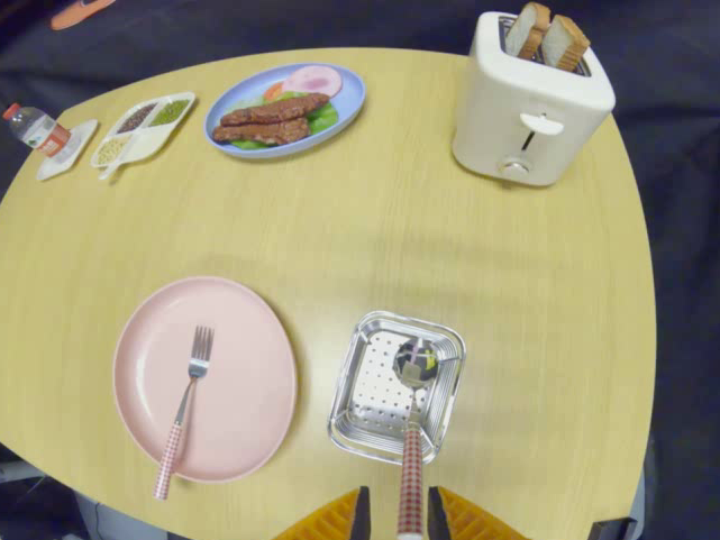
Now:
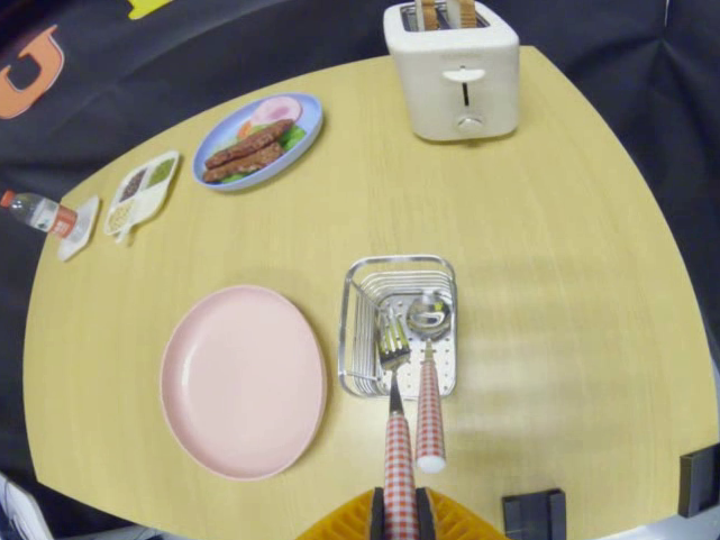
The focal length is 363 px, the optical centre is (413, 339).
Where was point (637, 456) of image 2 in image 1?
[558, 513]
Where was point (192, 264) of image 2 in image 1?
[174, 230]
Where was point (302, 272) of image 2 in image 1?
[292, 274]
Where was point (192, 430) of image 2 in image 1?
[141, 413]
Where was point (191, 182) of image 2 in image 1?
[198, 134]
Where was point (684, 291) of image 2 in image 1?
[647, 380]
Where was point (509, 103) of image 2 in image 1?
[564, 159]
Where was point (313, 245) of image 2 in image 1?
[311, 248]
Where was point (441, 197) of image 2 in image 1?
[458, 232]
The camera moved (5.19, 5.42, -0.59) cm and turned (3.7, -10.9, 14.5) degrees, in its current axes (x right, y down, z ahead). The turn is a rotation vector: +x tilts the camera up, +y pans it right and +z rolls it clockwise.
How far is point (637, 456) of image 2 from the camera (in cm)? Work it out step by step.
Match in image 1: (558, 513)
Lens distortion: too large to triangulate
Depth by eye ≈ 27.6 cm
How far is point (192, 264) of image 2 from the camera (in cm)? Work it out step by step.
Match in image 1: (174, 230)
Lens distortion: too large to triangulate
Depth by eye ≈ 39.1 cm
